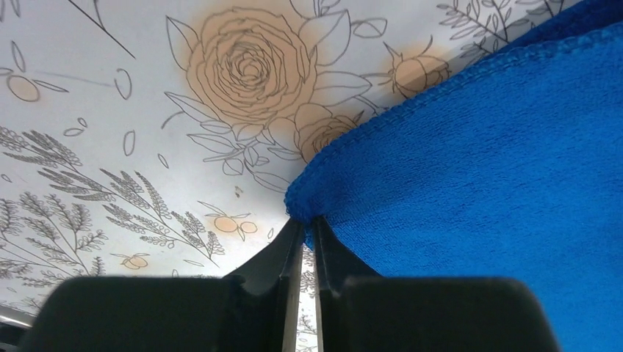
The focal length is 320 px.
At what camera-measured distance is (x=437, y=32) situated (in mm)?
97

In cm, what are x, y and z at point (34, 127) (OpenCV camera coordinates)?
(-10.2, -1.9, 11.4)

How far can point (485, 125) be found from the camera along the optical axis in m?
0.12

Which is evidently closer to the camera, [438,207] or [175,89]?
[175,89]

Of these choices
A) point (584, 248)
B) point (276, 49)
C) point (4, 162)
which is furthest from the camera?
point (584, 248)

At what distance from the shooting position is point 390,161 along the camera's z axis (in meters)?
0.12

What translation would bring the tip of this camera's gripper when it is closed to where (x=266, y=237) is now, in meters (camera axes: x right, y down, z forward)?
(-0.021, 0.010, 0.009)

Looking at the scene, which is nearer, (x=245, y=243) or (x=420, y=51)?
(x=420, y=51)

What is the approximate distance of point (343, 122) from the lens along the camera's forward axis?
0.12m

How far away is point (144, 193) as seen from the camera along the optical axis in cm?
13.7

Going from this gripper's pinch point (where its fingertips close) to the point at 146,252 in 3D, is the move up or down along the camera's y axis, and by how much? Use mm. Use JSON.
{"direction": "down", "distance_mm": 19}

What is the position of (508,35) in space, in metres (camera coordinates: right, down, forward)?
(0.061, -0.045, 0.098)

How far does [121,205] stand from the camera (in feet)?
0.46

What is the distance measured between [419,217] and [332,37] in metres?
0.09

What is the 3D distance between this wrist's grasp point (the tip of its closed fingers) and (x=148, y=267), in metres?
0.10

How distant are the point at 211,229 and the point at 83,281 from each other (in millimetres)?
123

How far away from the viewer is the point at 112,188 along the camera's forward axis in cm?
13.5

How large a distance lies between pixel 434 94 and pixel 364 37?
32 millimetres

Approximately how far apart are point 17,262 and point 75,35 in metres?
0.14

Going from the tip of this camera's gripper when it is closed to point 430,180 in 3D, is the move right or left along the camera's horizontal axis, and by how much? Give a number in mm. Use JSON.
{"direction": "right", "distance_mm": 51}

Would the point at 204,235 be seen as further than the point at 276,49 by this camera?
Yes

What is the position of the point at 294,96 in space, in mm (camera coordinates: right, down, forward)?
(-6, -28, 109)

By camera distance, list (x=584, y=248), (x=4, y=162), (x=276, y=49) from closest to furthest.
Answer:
(x=276, y=49) → (x=4, y=162) → (x=584, y=248)

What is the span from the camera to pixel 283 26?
0.09m

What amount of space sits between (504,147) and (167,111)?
12.7cm

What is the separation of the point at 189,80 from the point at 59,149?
6.4 cm

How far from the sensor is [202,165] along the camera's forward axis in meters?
0.13
